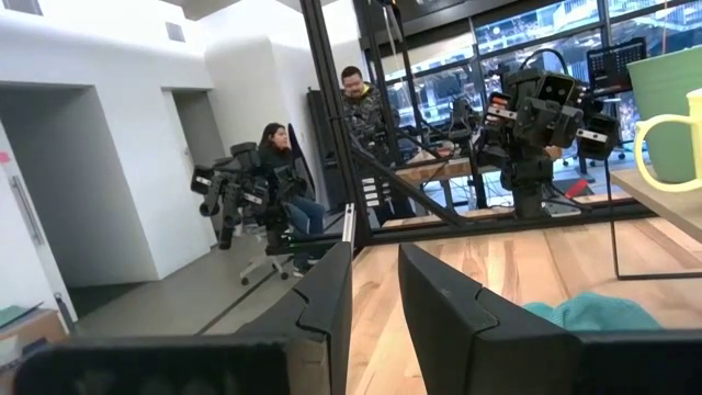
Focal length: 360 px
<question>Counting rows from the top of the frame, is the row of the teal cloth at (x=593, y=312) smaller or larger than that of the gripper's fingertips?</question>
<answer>Larger</answer>
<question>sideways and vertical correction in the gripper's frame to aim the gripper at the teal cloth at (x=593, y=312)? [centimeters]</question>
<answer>20.4 cm right, 14.9 cm down</answer>
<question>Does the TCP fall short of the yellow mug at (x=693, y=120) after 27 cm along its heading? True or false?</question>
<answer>False</answer>
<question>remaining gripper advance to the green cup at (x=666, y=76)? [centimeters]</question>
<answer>Approx. 23.2 cm</answer>
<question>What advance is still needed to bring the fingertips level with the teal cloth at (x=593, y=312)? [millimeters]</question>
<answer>Approx. 159 mm</answer>
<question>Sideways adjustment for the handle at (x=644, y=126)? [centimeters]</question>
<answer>21.2 cm right</answer>
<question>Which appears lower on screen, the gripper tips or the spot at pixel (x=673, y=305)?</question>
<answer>The spot at pixel (x=673, y=305)</answer>
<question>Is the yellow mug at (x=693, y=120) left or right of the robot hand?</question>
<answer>Right</answer>
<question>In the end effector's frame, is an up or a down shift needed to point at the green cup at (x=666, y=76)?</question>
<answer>Up</answer>
